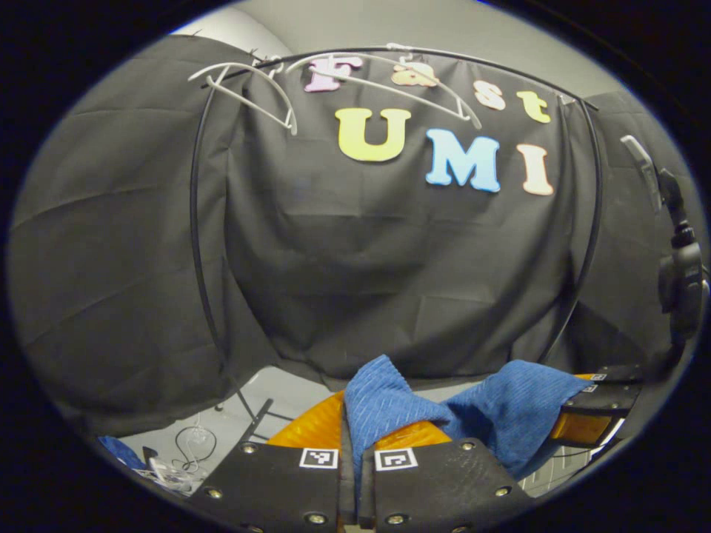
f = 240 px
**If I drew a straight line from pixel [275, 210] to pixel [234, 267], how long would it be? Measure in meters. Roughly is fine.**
0.35

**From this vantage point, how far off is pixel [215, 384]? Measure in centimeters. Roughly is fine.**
85

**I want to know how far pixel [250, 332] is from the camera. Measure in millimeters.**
994

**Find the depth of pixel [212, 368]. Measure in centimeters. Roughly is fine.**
84

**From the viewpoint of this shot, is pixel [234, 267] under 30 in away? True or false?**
False

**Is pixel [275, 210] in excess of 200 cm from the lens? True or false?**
False

